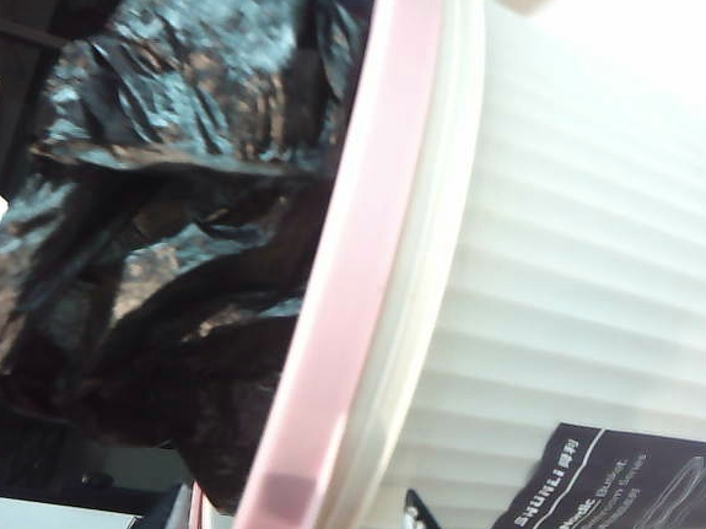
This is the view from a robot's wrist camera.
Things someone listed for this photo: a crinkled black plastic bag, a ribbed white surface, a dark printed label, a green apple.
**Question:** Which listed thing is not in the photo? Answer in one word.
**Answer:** Apple

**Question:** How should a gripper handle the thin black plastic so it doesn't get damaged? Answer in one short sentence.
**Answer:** Pinch a gathered fold gently and lift slowly so the plastic doesn't tear.

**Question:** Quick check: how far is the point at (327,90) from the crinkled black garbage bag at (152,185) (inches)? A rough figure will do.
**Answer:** approx. 2in

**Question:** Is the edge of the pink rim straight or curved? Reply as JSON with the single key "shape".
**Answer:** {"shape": "curved"}

